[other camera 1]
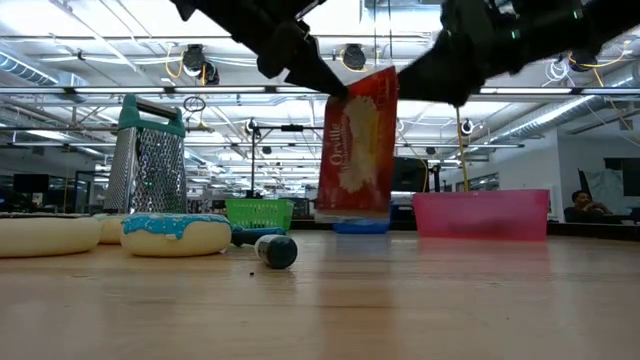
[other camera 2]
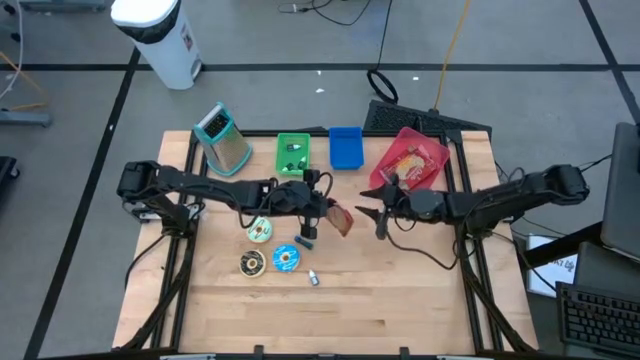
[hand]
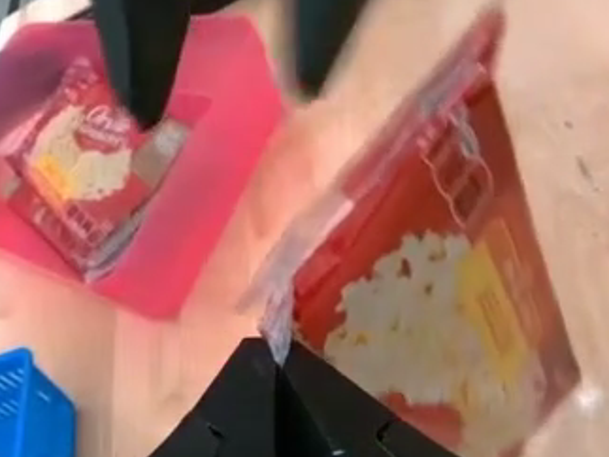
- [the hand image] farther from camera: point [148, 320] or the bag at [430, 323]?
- Point [148, 320].
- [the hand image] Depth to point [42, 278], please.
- 411 millimetres.
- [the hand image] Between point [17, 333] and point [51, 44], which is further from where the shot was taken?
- Point [51, 44].
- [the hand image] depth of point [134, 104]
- 147 millimetres.
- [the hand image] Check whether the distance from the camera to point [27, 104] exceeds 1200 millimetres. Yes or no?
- No.
